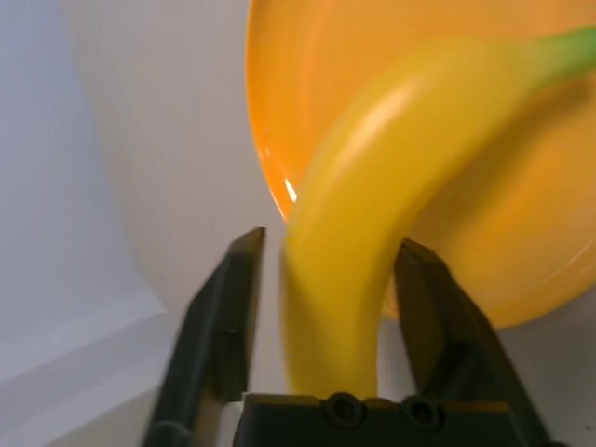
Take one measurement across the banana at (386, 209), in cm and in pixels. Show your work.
Physical size: about 10.7 cm
Opposite edges: (286, 361), (498, 42)
Size in the image = sqrt((498 - 286)^2 + (361 - 42)^2) = 383 px
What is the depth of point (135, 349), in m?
0.724
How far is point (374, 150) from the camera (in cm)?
9.3
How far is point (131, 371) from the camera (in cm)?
70.5
